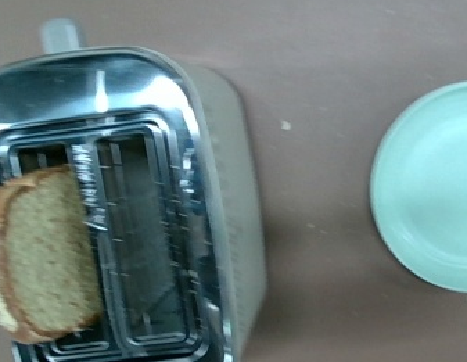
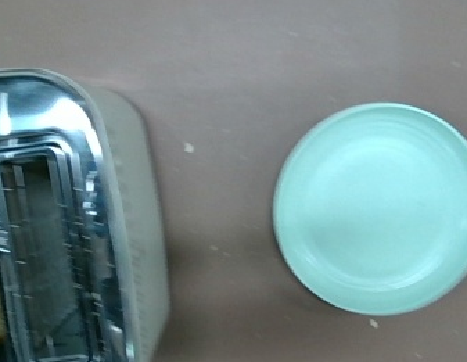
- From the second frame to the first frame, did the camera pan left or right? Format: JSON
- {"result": "left"}
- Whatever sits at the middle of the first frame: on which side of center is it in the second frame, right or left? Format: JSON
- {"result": "left"}
